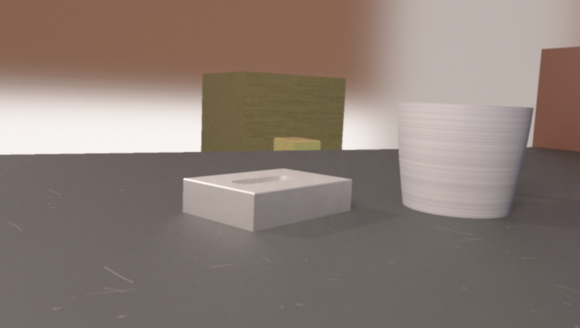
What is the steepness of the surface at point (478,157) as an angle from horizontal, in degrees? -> 83°
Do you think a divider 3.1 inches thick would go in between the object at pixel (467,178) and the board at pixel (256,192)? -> no
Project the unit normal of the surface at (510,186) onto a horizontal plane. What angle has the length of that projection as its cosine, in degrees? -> 8°
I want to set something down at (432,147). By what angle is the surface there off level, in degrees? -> 84°
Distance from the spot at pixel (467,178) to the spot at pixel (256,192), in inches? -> 5.0 inches
